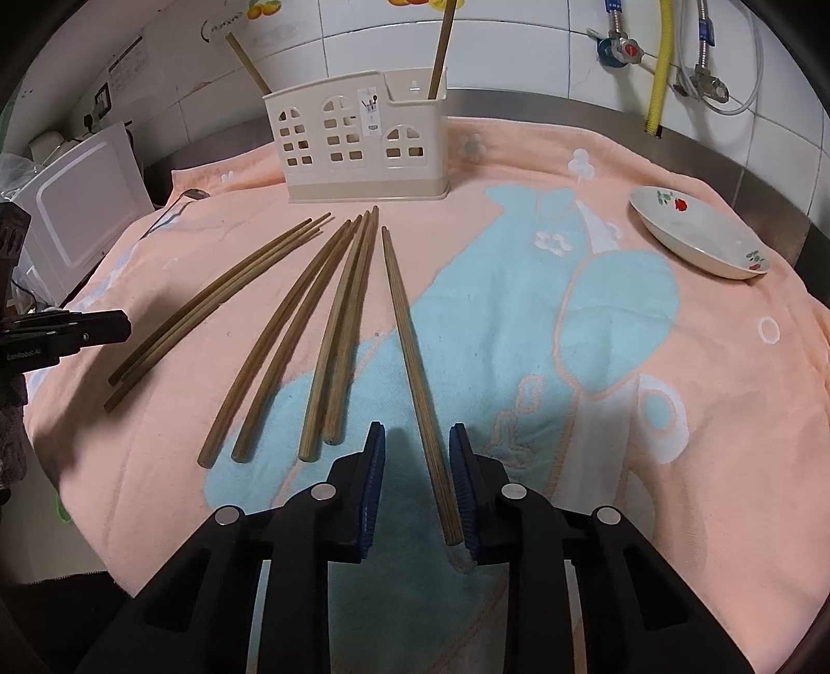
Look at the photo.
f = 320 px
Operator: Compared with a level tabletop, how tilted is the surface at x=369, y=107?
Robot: 87 deg
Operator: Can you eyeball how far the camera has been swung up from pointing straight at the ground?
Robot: 44 deg
